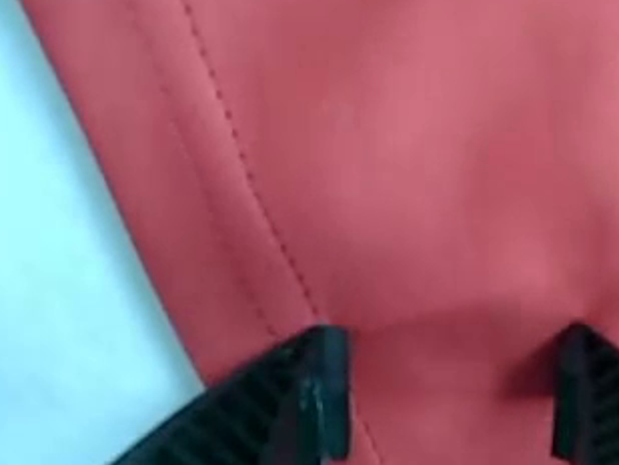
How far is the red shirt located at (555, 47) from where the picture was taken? 11.4 centimeters
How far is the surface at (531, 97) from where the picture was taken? 11.6 centimeters
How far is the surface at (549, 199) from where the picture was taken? 11.9 centimeters
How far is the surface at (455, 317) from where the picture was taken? 12.4 centimeters
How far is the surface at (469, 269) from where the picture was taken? 12.1 centimeters
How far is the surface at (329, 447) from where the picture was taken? 12.4 centimeters
